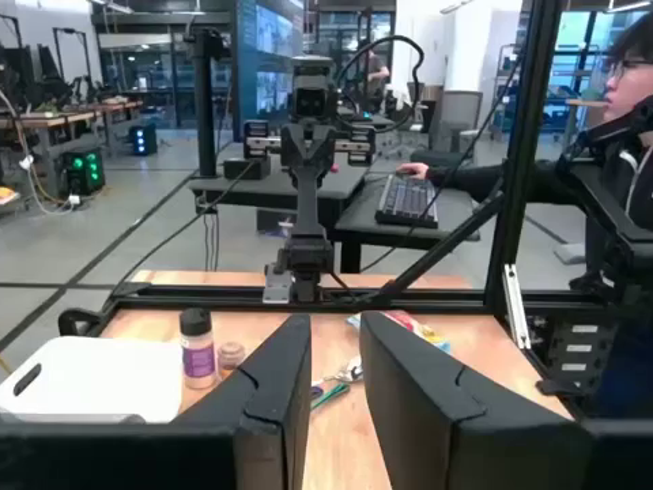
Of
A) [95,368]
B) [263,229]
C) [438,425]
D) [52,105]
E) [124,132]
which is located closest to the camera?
[438,425]

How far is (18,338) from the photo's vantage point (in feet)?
6.999

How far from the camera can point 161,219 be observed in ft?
12.657

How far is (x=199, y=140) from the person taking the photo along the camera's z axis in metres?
1.234

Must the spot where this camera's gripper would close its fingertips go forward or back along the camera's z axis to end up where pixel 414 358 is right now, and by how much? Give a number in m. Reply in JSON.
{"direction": "back", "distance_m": 0.031}

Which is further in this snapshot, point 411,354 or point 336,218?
point 336,218

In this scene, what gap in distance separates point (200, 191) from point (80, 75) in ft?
16.801

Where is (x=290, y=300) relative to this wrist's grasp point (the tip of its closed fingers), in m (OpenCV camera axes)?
(-0.072, 0.086, 0.734)

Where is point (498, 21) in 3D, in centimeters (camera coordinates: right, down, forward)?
(179.5, -235.2, 478.1)

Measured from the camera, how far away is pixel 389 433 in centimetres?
8.5

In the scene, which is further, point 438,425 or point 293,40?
point 293,40

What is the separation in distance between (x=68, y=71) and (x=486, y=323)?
584.8 centimetres

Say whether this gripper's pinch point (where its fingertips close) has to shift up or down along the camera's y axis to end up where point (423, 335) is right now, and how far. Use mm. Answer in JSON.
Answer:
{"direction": "down", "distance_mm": 125}

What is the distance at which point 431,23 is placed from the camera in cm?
500.7

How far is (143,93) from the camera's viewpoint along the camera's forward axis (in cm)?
553.5

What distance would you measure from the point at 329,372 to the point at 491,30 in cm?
513.0

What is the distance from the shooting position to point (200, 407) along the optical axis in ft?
0.198

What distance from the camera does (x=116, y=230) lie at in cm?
357.8

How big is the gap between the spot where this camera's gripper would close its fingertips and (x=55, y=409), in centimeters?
56.7

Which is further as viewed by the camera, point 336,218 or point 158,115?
point 158,115

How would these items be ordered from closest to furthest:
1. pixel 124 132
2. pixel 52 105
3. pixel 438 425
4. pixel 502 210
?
pixel 438 425, pixel 502 210, pixel 52 105, pixel 124 132

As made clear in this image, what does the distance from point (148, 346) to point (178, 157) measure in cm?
575.1

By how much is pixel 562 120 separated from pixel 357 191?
206.67 inches

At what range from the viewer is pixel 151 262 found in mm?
3019

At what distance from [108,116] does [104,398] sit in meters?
5.890

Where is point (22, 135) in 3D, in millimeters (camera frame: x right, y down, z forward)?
(-2768, -999, 3774)

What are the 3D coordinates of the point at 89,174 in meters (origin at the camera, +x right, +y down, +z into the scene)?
(-2.492, -0.736, 4.421)
